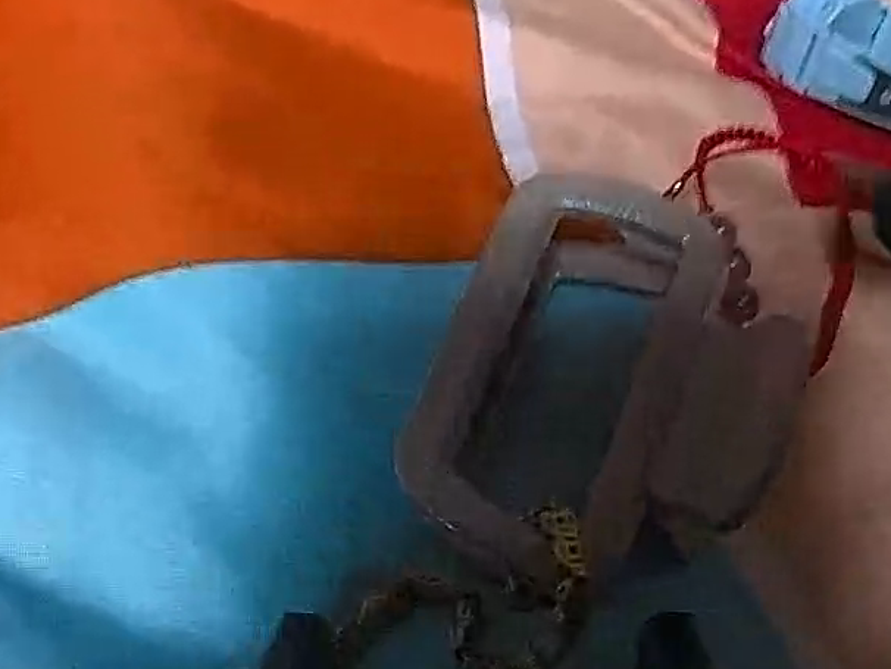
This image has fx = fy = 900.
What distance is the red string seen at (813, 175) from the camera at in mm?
The red string seen at (813, 175) sits about 235 mm away.

